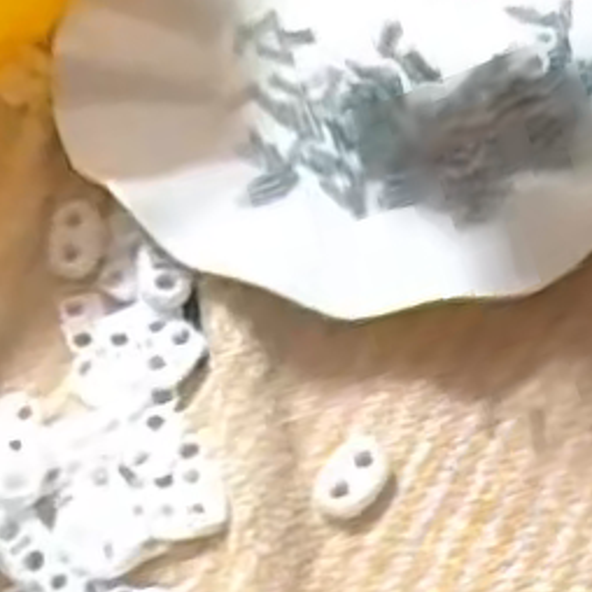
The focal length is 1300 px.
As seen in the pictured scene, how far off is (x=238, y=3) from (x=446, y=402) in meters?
0.15

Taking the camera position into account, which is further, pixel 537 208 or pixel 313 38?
pixel 313 38

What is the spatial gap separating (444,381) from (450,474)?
0.088 ft

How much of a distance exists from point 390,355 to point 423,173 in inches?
2.24

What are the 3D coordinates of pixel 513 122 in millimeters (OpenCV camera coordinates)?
(64, -51, 378)

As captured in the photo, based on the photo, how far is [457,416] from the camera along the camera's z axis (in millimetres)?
344

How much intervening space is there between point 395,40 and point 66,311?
5.10 inches

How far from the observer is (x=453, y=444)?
341 mm

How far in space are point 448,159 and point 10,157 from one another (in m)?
0.13

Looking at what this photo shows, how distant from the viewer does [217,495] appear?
336mm

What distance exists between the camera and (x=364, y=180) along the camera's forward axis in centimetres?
37.6

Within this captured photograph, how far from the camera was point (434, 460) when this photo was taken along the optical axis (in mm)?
339

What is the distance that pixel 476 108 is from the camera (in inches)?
15.09

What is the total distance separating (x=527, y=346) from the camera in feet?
1.16

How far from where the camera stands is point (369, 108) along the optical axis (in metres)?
0.39

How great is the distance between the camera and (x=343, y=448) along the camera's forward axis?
33.8 cm

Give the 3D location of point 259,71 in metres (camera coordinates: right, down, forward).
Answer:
(-0.011, -0.068, 0.398)

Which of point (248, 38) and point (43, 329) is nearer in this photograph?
point (43, 329)

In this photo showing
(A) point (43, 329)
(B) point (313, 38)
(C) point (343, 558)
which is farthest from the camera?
(B) point (313, 38)

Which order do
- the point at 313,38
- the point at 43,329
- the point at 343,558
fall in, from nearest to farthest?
the point at 343,558, the point at 43,329, the point at 313,38

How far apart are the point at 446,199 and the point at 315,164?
0.04 meters

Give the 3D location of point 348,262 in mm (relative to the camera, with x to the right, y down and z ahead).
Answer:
(14, -9, 351)

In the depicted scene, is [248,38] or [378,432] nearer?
[378,432]
